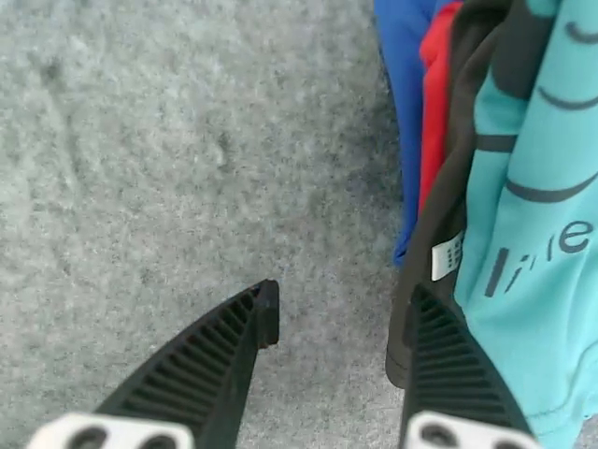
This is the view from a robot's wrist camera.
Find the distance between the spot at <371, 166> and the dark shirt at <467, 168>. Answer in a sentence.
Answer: The segment joining the spot at <371, 166> and the dark shirt at <467, 168> has a length of 7.1cm.
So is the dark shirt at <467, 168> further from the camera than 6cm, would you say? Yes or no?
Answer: Yes.
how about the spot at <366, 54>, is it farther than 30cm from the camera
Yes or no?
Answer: No.
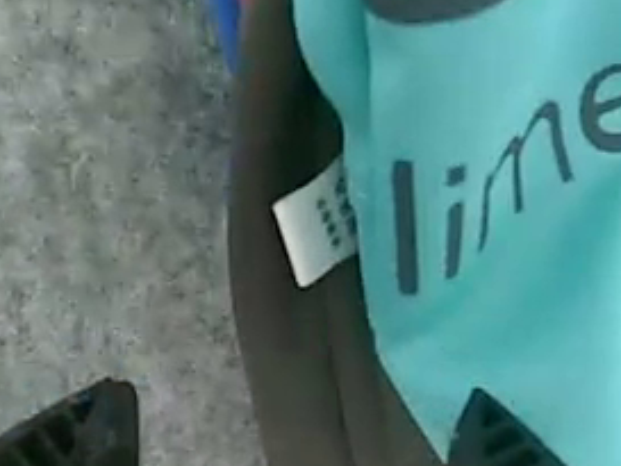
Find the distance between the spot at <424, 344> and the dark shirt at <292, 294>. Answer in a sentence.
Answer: The segment joining the spot at <424, 344> and the dark shirt at <292, 294> has a length of 2.1cm.
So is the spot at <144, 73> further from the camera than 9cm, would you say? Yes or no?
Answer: Yes.
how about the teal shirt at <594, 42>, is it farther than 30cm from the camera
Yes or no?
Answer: No.
